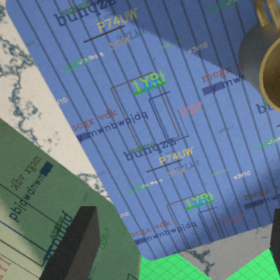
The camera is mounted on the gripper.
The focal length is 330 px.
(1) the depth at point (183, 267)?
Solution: About 1350 mm.
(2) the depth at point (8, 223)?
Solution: About 619 mm.
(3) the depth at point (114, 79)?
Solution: About 396 mm.
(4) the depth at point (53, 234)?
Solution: About 673 mm.
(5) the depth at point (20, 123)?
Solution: About 430 mm.
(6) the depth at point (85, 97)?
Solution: About 408 mm.
